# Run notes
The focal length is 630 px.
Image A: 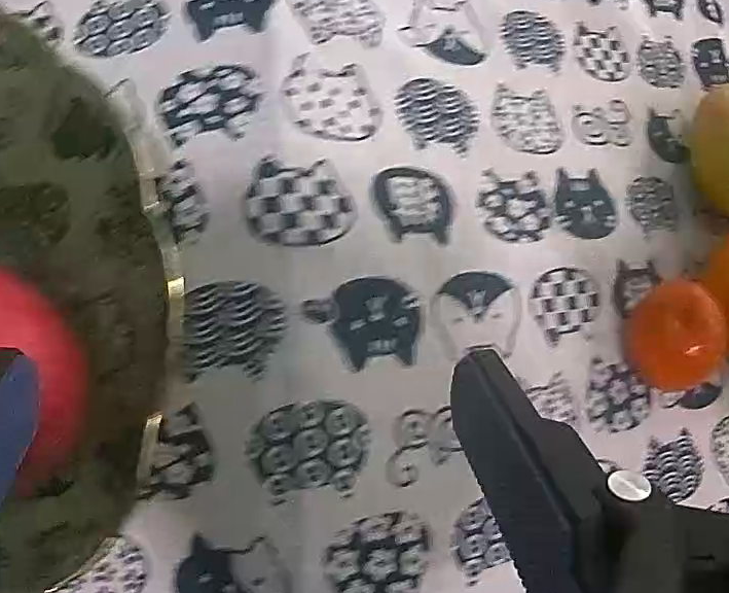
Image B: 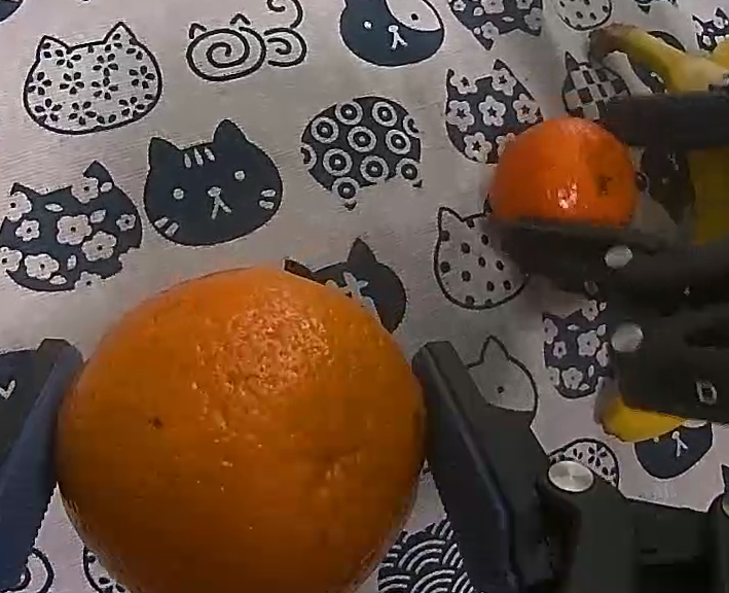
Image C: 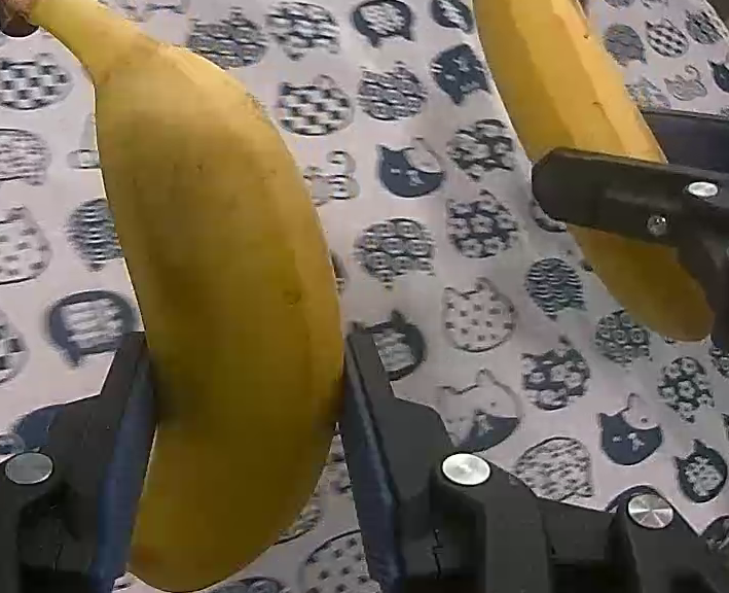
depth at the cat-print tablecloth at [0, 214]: 9.4 in
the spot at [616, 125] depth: 5.8 in
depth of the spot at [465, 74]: 13.9 in
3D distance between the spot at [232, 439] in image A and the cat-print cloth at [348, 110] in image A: 5.2 in
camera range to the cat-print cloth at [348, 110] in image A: 9.5 in
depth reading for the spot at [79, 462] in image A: 8.0 in
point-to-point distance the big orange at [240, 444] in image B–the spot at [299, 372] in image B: 0.5 in
